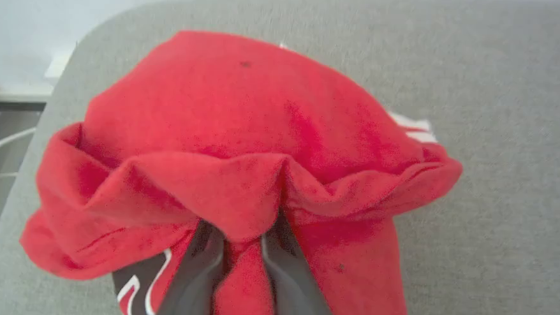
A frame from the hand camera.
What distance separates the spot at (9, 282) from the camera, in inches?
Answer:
7 in
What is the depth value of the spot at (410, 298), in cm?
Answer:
16 cm
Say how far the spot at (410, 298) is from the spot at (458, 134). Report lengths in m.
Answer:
0.11 m
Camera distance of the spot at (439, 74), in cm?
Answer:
23 cm
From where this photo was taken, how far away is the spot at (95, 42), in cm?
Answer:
31 cm
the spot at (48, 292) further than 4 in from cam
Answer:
Yes
